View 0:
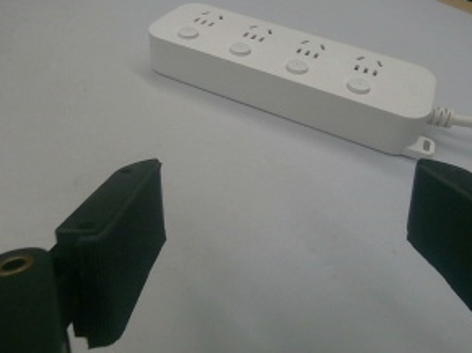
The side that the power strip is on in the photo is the right.
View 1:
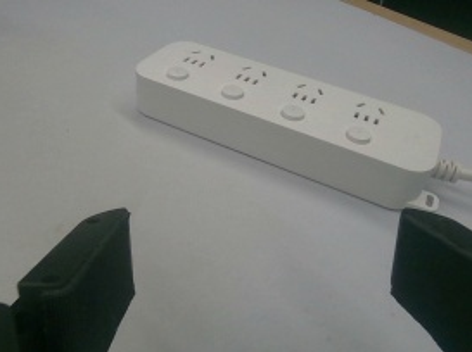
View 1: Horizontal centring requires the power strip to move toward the left.
